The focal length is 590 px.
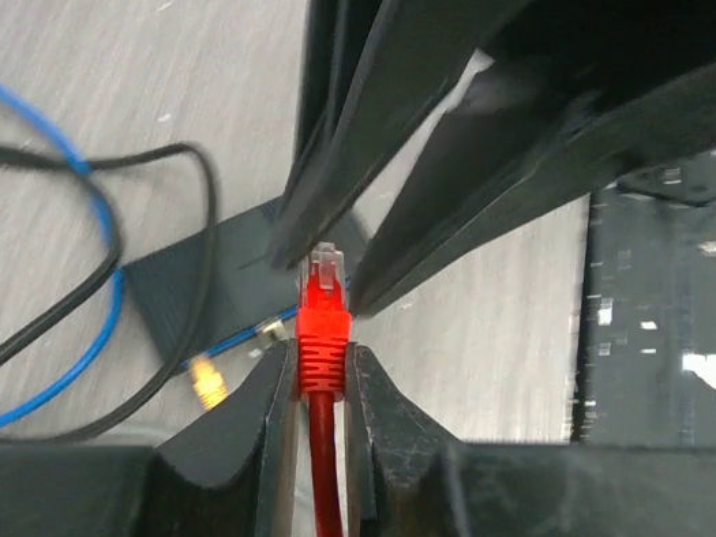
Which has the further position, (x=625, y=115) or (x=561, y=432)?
(x=561, y=432)

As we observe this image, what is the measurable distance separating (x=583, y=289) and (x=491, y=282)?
0.06m

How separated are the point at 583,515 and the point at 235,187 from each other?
36.7 cm

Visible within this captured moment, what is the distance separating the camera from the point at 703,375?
373 mm

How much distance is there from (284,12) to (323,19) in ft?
1.03

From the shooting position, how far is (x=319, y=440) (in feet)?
0.44

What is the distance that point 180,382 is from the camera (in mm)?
334

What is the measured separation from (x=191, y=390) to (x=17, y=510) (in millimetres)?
317

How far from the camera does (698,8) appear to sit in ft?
0.34

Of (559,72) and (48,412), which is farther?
(48,412)

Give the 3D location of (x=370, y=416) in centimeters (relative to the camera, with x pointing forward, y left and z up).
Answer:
(9.4, -0.2, -2.4)

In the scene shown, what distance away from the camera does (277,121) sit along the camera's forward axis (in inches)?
15.81

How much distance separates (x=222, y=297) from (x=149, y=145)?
0.13m

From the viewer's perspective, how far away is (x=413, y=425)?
9.0cm

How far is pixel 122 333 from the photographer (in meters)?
0.34

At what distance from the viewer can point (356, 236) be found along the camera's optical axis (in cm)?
36.3

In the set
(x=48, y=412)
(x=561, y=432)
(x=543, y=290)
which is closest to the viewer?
(x=48, y=412)

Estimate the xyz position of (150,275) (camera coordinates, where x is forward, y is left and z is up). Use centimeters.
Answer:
(32.6, 11.7, -0.4)

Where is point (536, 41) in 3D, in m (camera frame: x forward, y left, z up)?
(0.139, -0.041, 0.052)

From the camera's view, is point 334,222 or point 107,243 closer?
point 334,222

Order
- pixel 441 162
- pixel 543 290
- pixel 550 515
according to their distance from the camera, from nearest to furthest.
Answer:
1. pixel 550 515
2. pixel 441 162
3. pixel 543 290

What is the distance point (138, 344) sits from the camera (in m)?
0.34

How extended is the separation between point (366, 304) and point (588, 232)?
288mm
